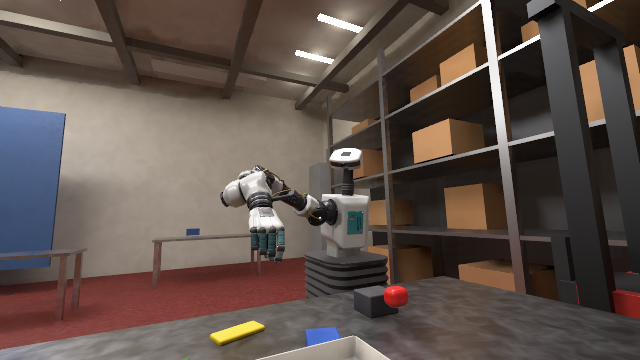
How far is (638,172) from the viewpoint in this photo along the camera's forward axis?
145.8 centimetres

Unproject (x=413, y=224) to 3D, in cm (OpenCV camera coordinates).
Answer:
(160.1, 76.2, 464.2)

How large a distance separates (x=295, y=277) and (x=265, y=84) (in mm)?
4800

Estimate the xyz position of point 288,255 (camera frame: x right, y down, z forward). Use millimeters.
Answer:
(-848, 2032, 7296)

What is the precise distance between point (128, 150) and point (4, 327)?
13.008 ft

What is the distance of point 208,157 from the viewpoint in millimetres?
6755

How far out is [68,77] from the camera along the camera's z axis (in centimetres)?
576.3

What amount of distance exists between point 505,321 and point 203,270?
618.8 cm

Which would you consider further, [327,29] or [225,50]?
[225,50]

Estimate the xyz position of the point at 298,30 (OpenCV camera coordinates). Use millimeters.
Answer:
(-397, -2758, 5000)

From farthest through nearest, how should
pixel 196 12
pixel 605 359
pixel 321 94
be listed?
pixel 321 94, pixel 196 12, pixel 605 359

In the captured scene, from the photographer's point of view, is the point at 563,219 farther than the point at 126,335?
Yes

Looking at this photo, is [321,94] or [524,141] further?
[321,94]

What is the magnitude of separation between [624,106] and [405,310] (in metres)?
1.80

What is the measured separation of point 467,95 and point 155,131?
6.40 meters

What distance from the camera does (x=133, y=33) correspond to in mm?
4962

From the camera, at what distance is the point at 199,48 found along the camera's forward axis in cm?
544.7

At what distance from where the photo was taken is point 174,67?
5884mm

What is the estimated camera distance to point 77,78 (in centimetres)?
582.8

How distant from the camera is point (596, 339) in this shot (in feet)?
1.96

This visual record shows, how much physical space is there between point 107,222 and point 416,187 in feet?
20.58

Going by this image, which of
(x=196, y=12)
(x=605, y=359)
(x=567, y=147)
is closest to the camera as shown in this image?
(x=605, y=359)

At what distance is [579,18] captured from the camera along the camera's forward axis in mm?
1381
